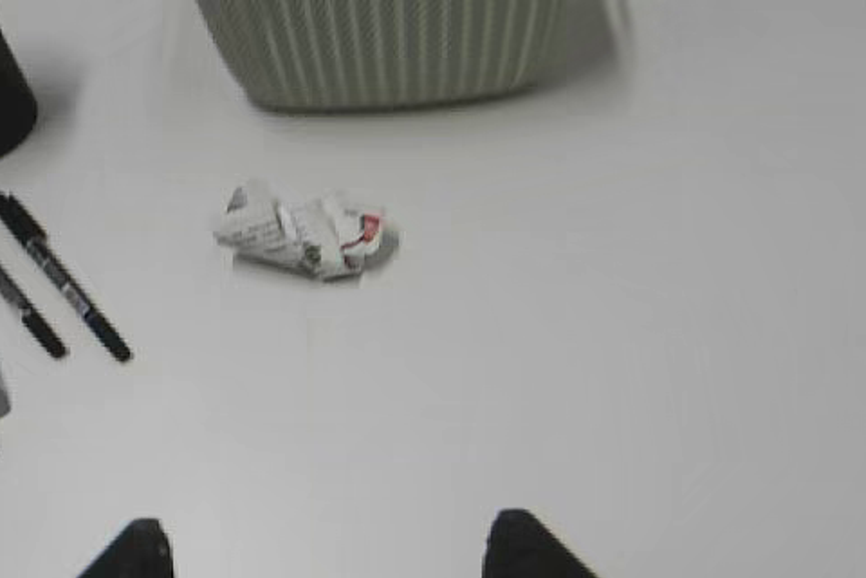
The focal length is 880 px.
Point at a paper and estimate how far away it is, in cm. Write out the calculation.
Position in the image: (300, 232)
Edge pixels: (295, 274), (316, 199)
Span in the image = sqrt((316 - 295)^2 + (274 - 199)^2) = 78 px
Physical span ≈ 3.6 cm
Depth = focal length * physical span / span in the image = 880 * 3.6 / 78 = 40.6 cm
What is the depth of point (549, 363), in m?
0.38
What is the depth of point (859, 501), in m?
0.34
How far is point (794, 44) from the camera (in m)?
0.47
